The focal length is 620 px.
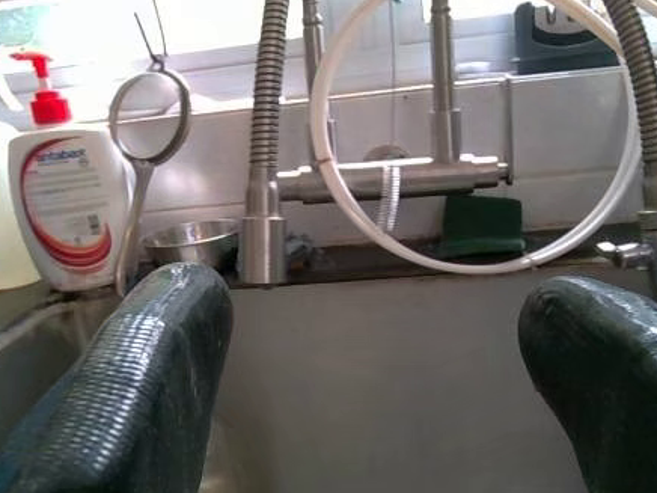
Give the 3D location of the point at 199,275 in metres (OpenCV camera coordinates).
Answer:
(-0.020, 0.004, 0.094)

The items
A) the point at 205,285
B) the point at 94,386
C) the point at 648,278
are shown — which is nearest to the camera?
the point at 94,386

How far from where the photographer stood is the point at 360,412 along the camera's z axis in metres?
0.500

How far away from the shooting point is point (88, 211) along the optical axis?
0.484 m

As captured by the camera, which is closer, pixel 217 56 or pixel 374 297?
pixel 374 297

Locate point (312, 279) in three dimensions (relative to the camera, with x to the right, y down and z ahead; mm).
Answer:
(-12, 25, 466)

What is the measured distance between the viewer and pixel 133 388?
2.45 inches

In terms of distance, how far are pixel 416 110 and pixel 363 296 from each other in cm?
15.2

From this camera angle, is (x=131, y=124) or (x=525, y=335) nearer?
(x=525, y=335)

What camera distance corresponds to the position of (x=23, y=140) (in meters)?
0.472

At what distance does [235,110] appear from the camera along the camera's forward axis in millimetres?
512

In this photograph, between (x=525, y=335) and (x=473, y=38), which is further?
(x=473, y=38)

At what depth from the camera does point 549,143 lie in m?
0.476

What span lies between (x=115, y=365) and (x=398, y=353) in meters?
0.430

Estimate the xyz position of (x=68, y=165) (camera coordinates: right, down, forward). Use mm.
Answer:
(-203, -64, 476)

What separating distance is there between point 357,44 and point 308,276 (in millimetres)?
190

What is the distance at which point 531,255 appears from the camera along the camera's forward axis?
1.442ft

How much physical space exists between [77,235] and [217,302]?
1.420 feet

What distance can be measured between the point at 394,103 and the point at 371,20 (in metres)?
0.066

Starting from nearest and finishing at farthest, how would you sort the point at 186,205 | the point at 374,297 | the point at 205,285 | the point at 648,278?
the point at 205,285 → the point at 648,278 → the point at 374,297 → the point at 186,205

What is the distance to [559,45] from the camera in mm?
495

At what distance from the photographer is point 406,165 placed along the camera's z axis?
0.450m
